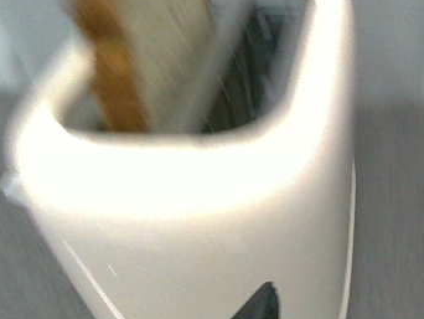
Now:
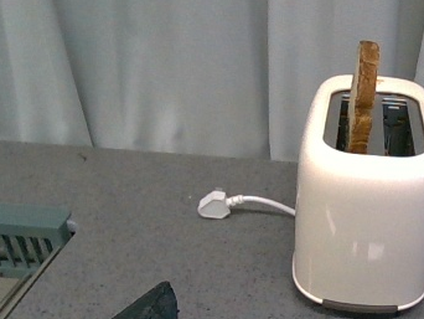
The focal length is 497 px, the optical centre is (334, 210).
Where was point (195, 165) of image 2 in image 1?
hidden
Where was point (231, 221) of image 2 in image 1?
hidden
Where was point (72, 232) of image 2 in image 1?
out of view
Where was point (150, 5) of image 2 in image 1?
out of view
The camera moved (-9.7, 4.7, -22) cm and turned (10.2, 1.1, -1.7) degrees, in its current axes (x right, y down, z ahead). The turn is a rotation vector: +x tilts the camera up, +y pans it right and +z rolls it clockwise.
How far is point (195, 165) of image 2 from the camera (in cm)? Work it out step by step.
In image 1: hidden, so can't triangulate
Depth by eye ≈ 70.9 cm
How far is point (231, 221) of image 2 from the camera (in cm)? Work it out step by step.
In image 1: hidden, so can't triangulate
Depth by eye ≈ 59.7 cm
